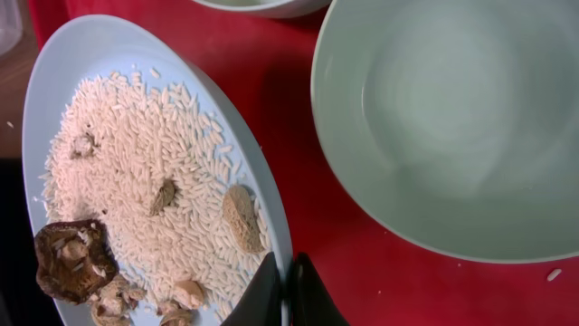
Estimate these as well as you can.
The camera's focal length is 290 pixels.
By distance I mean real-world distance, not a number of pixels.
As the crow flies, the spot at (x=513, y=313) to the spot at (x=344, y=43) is 14.9cm.
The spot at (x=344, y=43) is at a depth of 11.5cm.
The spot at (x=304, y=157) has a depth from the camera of 16.1cm.
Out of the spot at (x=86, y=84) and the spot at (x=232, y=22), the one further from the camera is the spot at (x=232, y=22).
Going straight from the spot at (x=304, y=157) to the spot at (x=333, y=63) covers 6.0cm.
